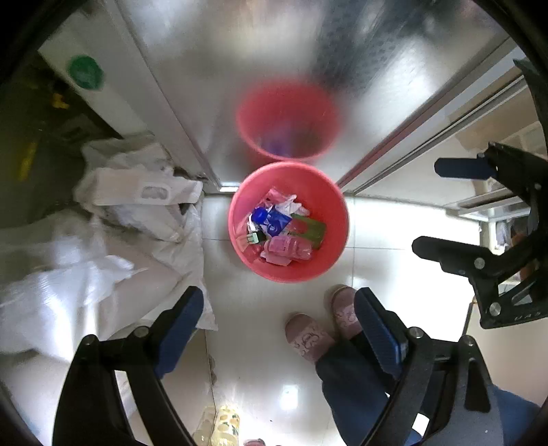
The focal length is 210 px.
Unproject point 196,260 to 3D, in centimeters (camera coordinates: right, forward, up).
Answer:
(-17.8, 43.8, -6.6)

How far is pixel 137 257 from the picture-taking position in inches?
11.66

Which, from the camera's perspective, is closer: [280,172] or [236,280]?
[280,172]

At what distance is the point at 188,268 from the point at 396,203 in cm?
64.7

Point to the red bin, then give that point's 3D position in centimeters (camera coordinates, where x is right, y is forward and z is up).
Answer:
(337, 219), at (12.4, 41.2, 2.2)

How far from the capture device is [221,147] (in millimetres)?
313

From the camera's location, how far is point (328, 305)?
1.834ft

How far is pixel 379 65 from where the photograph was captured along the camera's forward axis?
0.427 feet

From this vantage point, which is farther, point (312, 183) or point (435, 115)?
point (312, 183)

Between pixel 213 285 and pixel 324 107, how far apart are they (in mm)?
486

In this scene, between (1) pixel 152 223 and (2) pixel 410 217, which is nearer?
(1) pixel 152 223

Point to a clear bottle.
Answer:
(286,247)

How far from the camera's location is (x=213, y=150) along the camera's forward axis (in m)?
0.320

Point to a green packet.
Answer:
[310, 229]

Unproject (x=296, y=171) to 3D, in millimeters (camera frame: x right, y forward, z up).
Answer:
(37, 376, 109)

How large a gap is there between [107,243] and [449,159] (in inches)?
15.42

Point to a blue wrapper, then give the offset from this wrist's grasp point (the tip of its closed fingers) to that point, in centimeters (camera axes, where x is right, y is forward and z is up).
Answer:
[272, 221], offset (-1.0, 32.8, 5.5)

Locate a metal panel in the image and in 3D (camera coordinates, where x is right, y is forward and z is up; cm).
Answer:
[212,69], at (-5.9, 14.6, 15.0)

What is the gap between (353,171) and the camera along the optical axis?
40.4 centimetres

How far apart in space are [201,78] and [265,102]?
0.258 feet

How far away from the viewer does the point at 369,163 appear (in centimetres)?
35.3

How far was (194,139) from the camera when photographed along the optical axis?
0.912 ft
